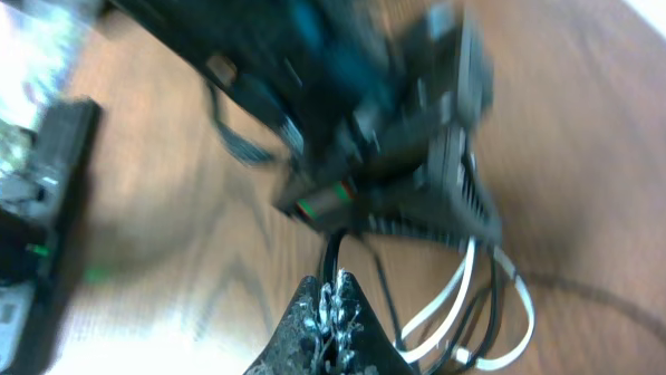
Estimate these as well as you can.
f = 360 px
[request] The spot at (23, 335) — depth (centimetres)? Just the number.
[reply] 28.4
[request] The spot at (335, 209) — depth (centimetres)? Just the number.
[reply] 15.8
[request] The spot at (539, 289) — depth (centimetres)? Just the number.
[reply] 31.2
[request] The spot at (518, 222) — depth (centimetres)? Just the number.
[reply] 34.5
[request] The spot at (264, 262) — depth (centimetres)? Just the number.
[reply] 33.5
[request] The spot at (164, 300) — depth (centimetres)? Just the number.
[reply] 32.0
